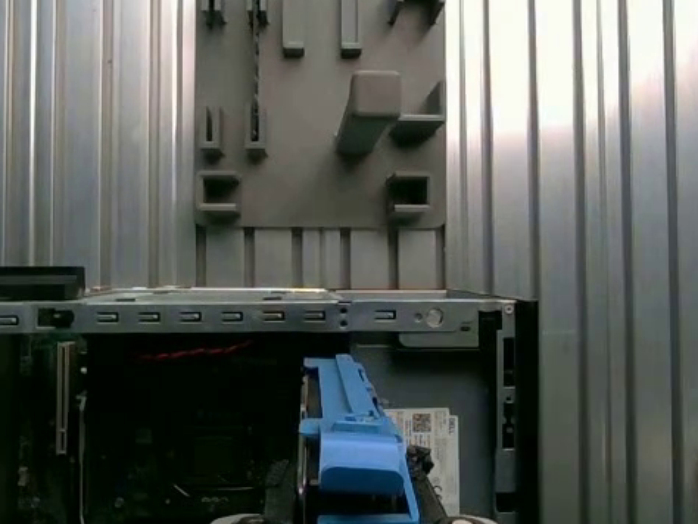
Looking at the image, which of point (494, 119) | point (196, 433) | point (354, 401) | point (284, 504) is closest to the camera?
point (284, 504)

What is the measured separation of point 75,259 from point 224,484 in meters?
0.218

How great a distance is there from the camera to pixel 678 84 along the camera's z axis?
1.671 ft

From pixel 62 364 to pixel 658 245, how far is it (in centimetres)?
49.8

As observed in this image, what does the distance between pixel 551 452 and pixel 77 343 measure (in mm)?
397

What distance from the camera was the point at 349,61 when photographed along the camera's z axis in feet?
1.563

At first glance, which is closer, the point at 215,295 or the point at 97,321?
the point at 97,321

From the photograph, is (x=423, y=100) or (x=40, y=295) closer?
(x=40, y=295)

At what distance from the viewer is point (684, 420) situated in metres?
0.506

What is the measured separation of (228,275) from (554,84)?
318 millimetres

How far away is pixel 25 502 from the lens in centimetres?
44.3

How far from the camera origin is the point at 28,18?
0.464 metres

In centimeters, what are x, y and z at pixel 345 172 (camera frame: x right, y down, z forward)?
(-0.4, -7.3, 47.7)

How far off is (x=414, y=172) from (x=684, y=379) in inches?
11.51

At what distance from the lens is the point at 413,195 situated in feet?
1.511

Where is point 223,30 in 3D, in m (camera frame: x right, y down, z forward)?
(-0.104, -0.191, 0.470)

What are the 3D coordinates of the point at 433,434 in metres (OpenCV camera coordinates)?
(0.047, 0.096, 0.328)

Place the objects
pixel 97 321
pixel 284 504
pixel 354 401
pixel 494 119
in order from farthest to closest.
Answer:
pixel 494 119 > pixel 97 321 > pixel 354 401 > pixel 284 504

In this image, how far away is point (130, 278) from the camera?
0.468 m

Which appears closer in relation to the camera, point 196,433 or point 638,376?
point 196,433

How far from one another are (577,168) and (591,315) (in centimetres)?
12.4

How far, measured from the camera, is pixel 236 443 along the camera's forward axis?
0.456 m

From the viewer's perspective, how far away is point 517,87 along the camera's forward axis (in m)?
0.499
